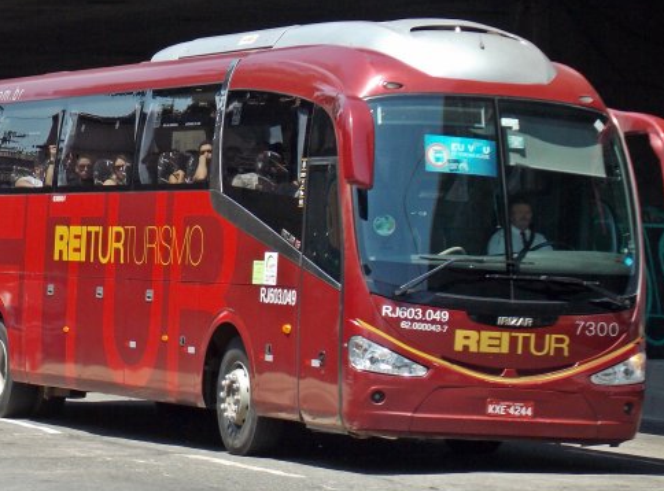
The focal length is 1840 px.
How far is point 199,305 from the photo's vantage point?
15.2 metres

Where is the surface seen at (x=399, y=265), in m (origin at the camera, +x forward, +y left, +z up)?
(13.17, -0.49, -0.14)

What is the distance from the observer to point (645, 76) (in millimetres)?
25442

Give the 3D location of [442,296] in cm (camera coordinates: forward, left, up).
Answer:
(1317, -79, -37)

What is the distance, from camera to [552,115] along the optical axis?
1393 centimetres

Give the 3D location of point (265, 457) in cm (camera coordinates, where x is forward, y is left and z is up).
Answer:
(1447, 52, -166)

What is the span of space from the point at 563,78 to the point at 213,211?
304 cm

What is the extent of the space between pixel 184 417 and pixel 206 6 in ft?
40.3

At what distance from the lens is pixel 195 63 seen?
1592 centimetres

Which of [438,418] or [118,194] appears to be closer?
[438,418]

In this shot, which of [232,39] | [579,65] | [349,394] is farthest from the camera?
[579,65]

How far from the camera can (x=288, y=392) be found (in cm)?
1384

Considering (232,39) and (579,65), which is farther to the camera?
(579,65)

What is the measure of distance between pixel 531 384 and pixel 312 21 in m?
19.5

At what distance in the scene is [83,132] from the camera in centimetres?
1729

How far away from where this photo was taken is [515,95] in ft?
45.3

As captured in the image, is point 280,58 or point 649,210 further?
point 649,210

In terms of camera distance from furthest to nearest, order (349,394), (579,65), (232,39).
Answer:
(579,65) > (232,39) > (349,394)

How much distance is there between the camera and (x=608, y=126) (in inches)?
559

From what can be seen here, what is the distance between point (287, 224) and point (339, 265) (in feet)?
2.87

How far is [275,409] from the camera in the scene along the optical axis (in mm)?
14018

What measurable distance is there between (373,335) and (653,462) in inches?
128

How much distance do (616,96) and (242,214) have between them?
11.8 meters
